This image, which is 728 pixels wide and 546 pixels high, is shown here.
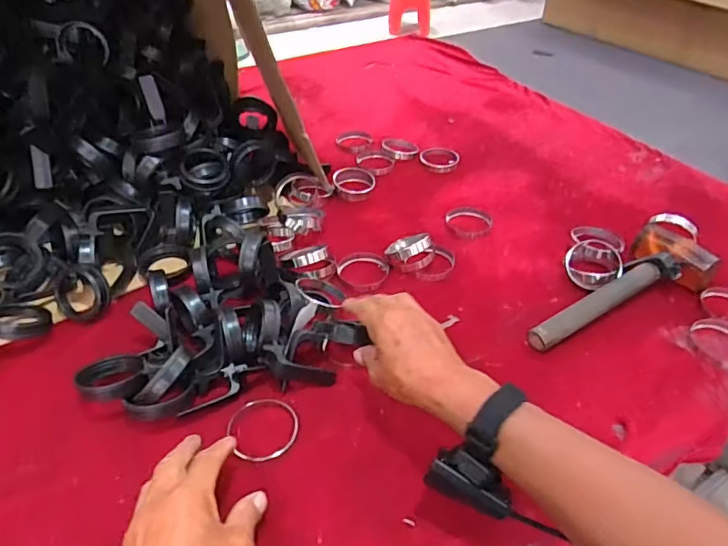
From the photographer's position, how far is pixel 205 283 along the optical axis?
62.5 centimetres

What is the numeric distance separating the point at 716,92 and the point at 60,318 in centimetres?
122.1

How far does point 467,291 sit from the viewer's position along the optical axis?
0.669 m

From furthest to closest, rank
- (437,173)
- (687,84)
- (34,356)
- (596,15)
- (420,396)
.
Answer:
(596,15)
(687,84)
(437,173)
(34,356)
(420,396)

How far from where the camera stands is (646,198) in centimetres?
80.4

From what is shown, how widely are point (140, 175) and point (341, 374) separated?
0.376 metres

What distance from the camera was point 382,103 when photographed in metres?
1.053

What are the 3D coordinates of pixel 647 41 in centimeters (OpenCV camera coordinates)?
(64.1, -52.2, 116.9)

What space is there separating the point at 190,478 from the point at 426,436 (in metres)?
0.230

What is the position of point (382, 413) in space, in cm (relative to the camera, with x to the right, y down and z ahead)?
(1.9, 14.7, 54.2)

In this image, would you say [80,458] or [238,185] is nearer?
[80,458]

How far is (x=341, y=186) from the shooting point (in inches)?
32.41

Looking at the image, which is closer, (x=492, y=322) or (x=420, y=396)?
(x=420, y=396)

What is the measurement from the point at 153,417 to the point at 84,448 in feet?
0.243

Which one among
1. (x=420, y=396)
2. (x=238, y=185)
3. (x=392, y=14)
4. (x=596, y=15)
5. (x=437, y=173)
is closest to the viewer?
(x=420, y=396)

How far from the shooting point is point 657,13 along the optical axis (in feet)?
3.741

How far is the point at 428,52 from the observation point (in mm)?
1223

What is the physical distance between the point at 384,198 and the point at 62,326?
488mm

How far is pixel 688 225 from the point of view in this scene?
647 mm

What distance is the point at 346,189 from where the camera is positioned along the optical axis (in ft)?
2.696

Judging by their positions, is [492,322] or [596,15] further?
[596,15]

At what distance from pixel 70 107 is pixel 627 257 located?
774 millimetres

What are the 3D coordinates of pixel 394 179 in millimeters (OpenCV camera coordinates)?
(51, -156, 868)
